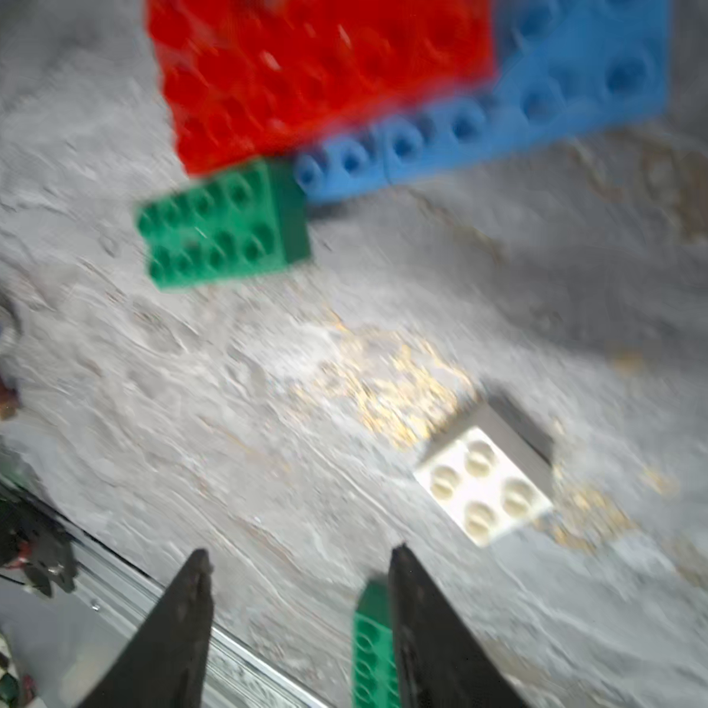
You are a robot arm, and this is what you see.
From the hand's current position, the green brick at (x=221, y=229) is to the left.
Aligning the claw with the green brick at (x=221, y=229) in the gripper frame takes 1.1 inches left and 2.4 inches up.
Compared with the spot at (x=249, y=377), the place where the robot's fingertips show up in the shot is lower.
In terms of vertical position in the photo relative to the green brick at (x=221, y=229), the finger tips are further down.
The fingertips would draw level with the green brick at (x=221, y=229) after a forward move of 2.9 inches.
